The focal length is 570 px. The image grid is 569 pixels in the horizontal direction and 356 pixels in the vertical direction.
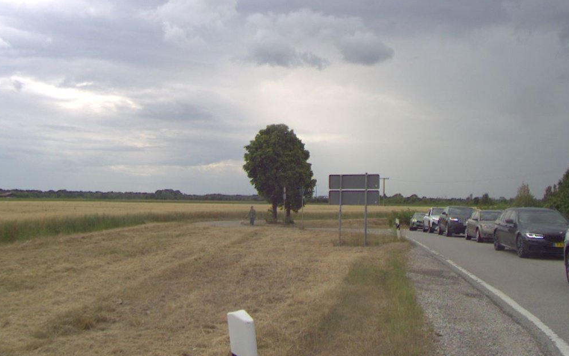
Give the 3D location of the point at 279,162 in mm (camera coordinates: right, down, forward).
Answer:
(-505, -1184, 46576)

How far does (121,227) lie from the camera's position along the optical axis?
1268 inches

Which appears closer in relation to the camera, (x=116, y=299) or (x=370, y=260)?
(x=116, y=299)

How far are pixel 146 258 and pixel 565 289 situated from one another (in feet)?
34.9

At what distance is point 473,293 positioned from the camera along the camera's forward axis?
419 inches

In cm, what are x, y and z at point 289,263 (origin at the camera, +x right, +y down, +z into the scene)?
(13, 220, 1516)

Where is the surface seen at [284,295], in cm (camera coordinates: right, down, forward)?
(-1, 196, 976)

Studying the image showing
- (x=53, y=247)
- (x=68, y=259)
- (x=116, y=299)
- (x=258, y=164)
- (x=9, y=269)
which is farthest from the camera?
(x=258, y=164)

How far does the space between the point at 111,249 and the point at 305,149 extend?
39.0 meters

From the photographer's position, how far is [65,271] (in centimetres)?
1308

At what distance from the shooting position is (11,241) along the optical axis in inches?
810

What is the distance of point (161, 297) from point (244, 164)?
3916cm

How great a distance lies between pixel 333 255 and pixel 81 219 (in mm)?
17578

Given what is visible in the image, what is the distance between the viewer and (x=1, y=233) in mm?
21090

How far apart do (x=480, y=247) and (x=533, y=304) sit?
11906 mm

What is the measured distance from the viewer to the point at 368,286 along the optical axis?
35.5ft

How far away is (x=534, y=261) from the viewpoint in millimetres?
15664

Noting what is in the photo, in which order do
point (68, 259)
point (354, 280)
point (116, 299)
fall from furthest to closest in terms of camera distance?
point (68, 259) > point (354, 280) > point (116, 299)

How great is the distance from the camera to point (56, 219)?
2777 cm

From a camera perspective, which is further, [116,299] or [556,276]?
[556,276]

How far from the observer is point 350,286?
1098 centimetres

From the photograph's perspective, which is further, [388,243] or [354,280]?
[388,243]

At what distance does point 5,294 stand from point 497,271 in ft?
34.5
